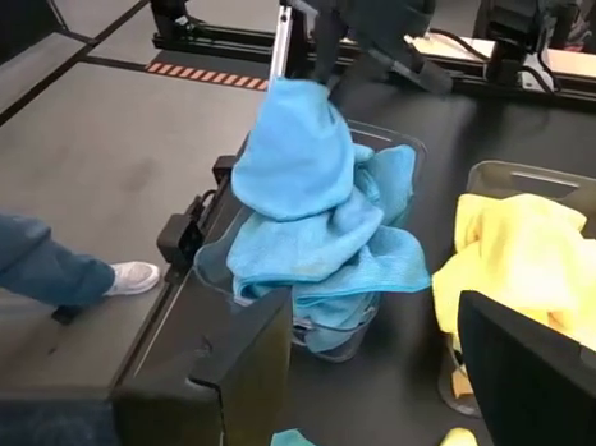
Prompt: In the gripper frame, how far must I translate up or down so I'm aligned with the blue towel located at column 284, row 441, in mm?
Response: down 221

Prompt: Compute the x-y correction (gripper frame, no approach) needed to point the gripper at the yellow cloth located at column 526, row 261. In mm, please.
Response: right 140; down 82

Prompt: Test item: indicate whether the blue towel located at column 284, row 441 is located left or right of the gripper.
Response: left

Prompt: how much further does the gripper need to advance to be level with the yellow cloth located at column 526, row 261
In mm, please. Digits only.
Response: 206

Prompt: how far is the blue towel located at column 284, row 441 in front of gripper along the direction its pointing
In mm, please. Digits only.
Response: 157

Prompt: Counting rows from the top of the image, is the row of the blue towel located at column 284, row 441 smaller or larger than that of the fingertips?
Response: larger

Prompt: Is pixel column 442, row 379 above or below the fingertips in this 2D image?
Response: below

